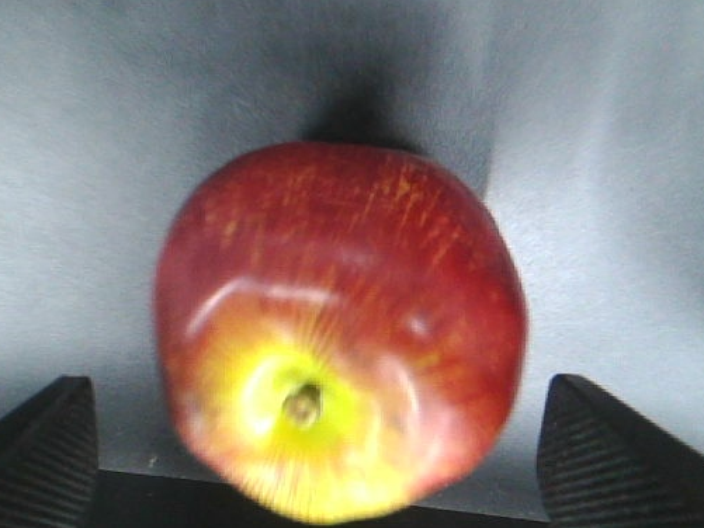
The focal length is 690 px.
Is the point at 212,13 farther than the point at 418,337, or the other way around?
the point at 212,13

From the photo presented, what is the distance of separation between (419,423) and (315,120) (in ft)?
0.29

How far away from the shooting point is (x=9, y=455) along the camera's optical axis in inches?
3.44

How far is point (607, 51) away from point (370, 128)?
58mm

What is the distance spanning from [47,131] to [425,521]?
0.519ft

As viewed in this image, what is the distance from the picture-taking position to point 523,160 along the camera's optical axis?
178mm

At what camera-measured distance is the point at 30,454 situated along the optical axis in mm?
92

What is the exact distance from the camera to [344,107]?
17.3 cm

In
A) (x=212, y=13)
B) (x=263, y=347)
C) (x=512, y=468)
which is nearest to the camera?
(x=263, y=347)

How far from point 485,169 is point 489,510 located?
112 millimetres

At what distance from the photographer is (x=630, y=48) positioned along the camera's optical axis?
0.17 metres

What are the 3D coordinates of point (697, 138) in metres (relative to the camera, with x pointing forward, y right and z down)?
(0.174, 0.084, -0.031)

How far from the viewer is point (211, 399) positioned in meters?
0.12

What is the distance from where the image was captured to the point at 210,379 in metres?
0.11

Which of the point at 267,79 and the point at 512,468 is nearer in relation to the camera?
the point at 267,79

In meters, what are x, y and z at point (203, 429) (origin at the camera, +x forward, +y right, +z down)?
(0.118, -0.025, 0.028)

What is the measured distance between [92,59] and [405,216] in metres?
0.10

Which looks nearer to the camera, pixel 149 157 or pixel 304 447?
pixel 304 447

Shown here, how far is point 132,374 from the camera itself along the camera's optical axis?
0.20 metres

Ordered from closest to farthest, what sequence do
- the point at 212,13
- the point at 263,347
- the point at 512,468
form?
1. the point at 263,347
2. the point at 212,13
3. the point at 512,468

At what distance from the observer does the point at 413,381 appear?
4.41 inches

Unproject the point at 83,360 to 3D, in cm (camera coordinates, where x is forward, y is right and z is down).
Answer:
(20.1, -7.8, 2.8)

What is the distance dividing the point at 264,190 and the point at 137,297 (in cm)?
9.1
